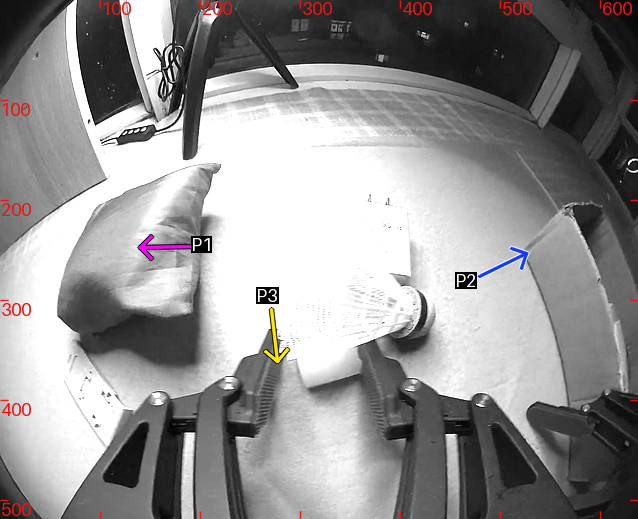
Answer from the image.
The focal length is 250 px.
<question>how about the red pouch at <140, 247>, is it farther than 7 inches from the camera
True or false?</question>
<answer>false</answer>
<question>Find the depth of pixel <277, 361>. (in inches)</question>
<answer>4.0 inches</answer>
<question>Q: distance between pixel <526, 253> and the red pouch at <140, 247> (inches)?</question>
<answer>10.8 inches</answer>
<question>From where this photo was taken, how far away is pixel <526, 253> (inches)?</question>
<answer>6.2 inches</answer>
